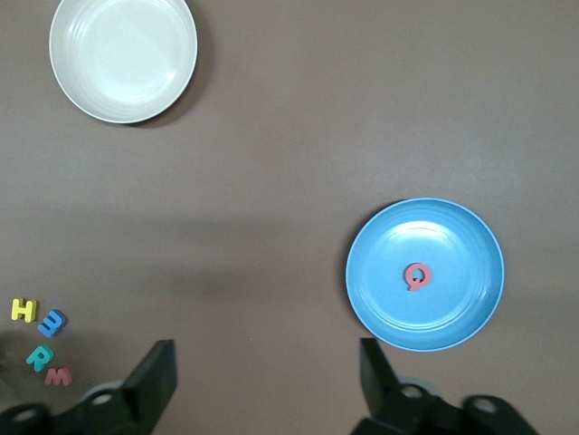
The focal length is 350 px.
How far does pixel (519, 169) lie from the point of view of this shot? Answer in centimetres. 45.0cm
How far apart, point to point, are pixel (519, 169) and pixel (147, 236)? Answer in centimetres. 50.7cm
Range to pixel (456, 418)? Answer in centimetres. 10.1cm
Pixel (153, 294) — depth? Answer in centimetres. 49.2cm
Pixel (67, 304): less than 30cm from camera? nope
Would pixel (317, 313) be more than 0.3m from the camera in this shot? yep
